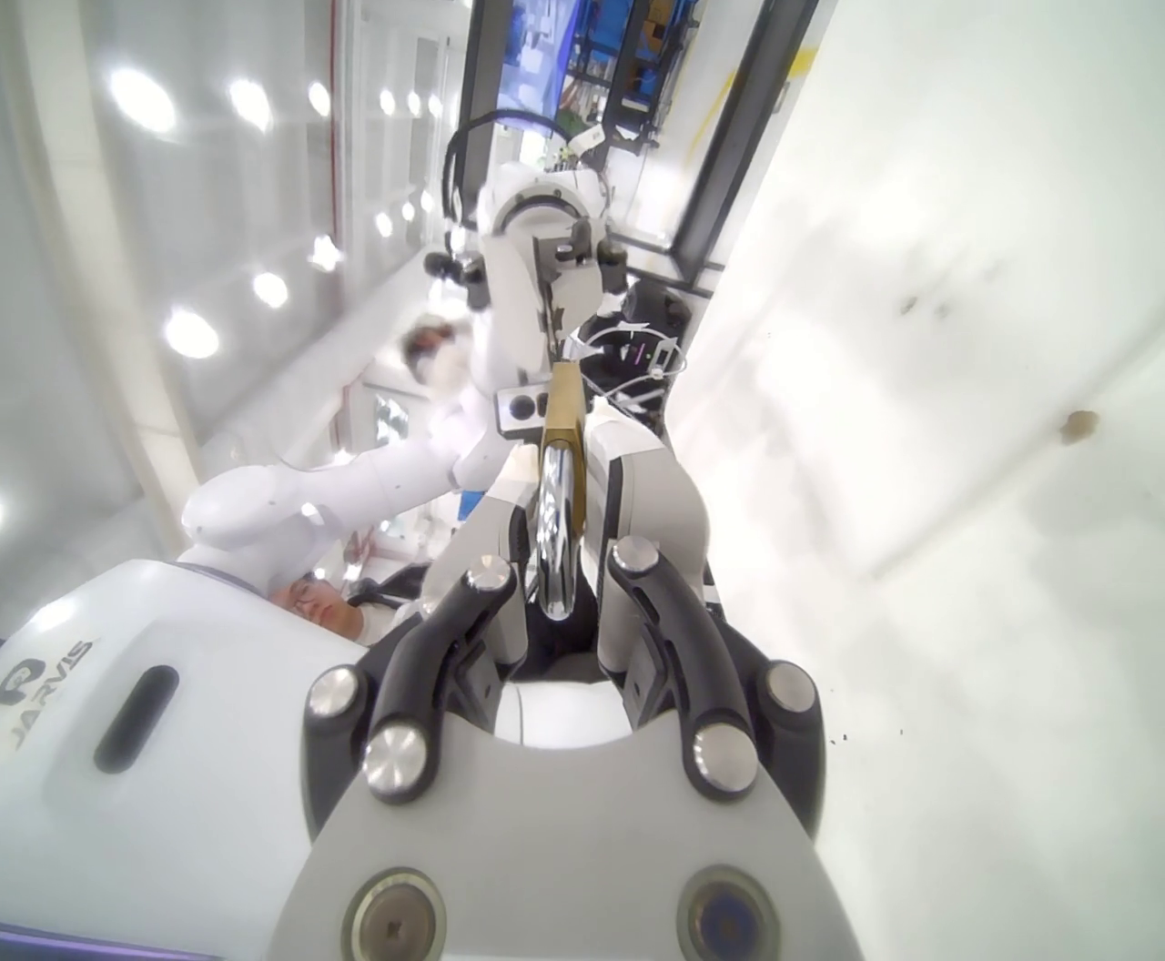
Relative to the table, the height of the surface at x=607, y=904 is 17.7 centimeters.
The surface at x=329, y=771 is 21.4 centimeters above the table.
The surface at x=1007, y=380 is 0.0 centimeters above the table.
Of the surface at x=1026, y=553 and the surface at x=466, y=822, the surface at x=466, y=822 is higher.
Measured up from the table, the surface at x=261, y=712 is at 33.6 centimeters.
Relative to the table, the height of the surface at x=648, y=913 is 17.3 centimeters.
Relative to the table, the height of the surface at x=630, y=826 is 17.4 centimeters.
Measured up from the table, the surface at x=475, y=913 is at 19.2 centimeters.
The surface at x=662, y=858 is 17.1 centimeters above the table.
